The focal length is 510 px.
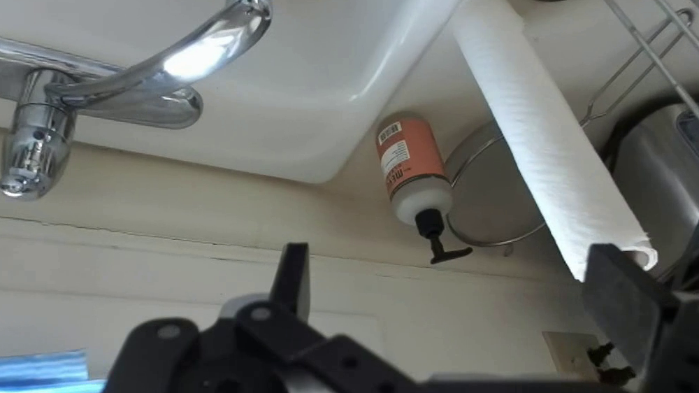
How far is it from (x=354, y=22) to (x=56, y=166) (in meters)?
0.293

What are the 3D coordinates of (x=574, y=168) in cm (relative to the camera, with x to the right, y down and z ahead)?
(15.4, -1.9, 35.0)

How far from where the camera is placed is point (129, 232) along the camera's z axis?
53.2cm

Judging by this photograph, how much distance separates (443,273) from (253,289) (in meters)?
0.280

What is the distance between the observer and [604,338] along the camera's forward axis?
78.2cm

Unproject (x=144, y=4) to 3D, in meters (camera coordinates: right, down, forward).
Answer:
(-0.175, -0.164, 0.442)

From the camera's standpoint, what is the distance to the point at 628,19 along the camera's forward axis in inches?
19.57

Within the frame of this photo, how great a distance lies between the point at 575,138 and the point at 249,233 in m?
0.358

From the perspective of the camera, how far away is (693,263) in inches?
23.59

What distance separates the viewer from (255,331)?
0.356 ft

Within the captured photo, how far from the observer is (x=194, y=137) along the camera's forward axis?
54.6 cm

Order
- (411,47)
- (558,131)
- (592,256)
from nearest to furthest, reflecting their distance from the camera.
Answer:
1. (592,256)
2. (558,131)
3. (411,47)

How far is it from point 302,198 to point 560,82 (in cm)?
32.5

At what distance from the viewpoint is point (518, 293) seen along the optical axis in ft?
2.488

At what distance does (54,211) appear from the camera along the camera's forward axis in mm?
506

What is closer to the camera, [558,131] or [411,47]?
[558,131]

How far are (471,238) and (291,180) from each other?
0.820 feet

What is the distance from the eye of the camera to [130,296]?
496 millimetres

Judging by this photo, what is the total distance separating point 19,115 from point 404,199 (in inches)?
13.91

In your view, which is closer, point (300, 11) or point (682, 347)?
point (682, 347)

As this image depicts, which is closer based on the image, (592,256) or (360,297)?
(592,256)

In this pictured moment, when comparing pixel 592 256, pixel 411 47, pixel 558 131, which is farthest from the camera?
pixel 411 47

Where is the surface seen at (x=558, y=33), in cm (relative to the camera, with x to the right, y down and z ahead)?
(21.1, -16.4, 51.7)
